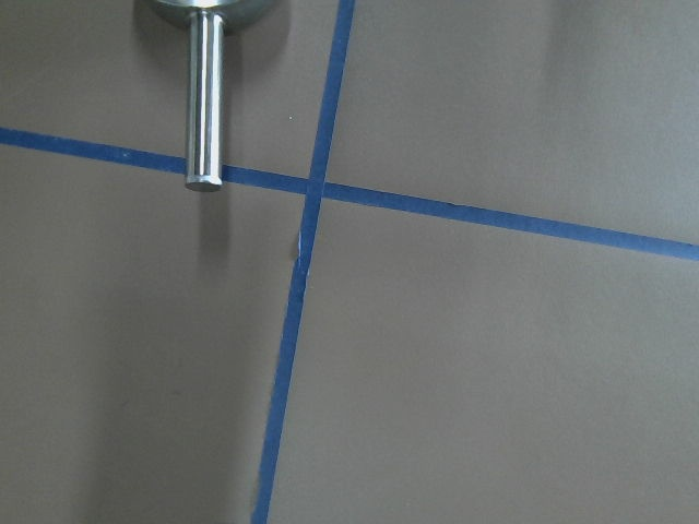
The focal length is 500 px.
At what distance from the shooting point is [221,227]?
1.025ft

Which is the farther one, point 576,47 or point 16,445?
point 576,47

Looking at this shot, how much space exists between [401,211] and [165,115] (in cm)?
15.8

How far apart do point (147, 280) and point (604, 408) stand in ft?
0.979

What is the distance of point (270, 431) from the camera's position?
0.311 meters

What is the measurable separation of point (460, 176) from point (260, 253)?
0.444 ft

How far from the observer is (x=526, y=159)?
32.4 cm

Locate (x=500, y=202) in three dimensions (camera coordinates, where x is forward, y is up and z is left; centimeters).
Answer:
(32.2, 3.7, -9.6)

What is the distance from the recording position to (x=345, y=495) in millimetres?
313

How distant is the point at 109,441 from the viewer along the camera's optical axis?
0.306m

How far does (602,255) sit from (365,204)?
0.513 ft

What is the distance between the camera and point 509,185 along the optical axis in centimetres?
32.3

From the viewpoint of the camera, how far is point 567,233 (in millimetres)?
324

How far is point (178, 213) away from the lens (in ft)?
1.021

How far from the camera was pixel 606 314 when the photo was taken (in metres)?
0.324

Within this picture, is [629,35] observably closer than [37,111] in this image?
No

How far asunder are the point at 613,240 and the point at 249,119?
0.802ft

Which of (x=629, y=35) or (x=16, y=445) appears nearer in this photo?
(x=16, y=445)

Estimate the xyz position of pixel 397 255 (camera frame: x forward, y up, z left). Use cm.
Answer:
(31.8, 0.3, -2.9)

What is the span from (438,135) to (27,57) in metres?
0.258

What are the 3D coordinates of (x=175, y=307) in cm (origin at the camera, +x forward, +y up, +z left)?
(31.0, -2.9, 10.8)
